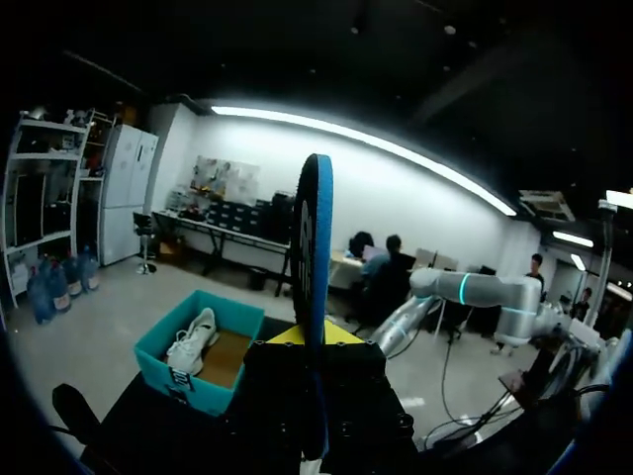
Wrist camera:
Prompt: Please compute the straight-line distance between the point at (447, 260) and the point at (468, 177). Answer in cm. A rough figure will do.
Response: 153 cm

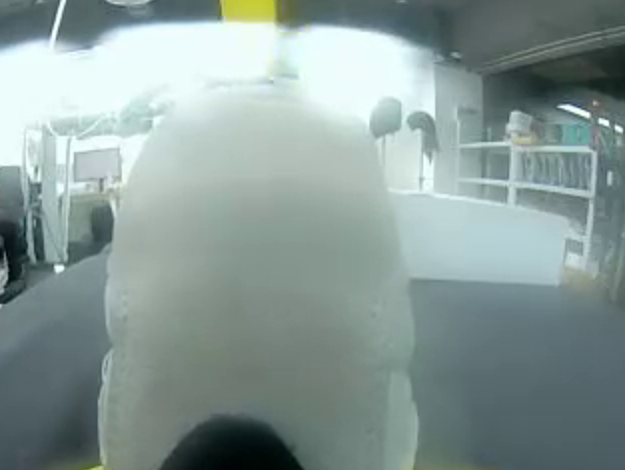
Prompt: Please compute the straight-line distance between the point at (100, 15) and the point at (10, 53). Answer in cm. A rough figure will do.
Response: 113 cm

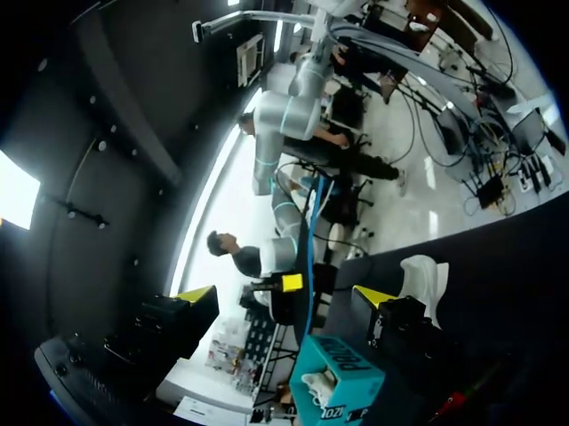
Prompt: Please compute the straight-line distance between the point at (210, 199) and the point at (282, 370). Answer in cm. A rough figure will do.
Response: 359 cm

